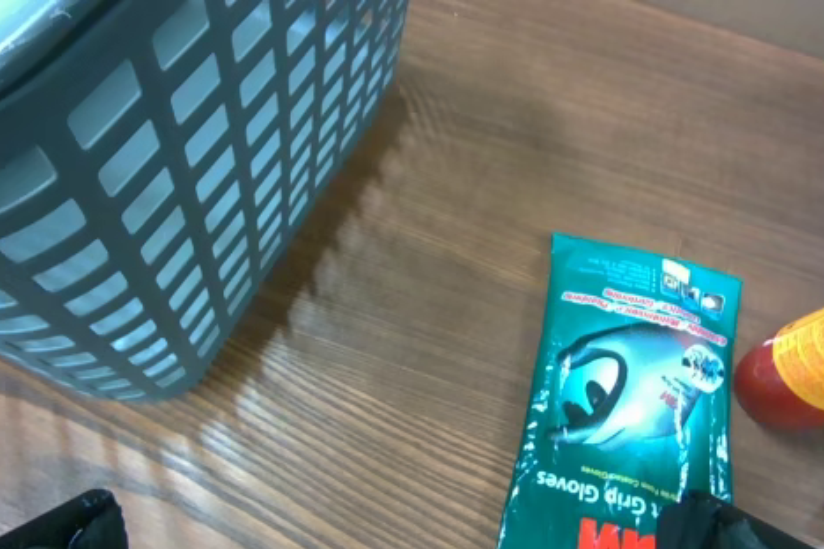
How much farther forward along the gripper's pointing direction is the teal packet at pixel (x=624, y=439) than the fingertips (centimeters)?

21.5

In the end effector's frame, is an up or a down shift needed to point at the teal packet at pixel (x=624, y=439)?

down

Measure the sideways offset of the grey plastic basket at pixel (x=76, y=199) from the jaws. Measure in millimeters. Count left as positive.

95

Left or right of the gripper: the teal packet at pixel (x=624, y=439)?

right

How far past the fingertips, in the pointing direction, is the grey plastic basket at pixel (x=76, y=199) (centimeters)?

9.4

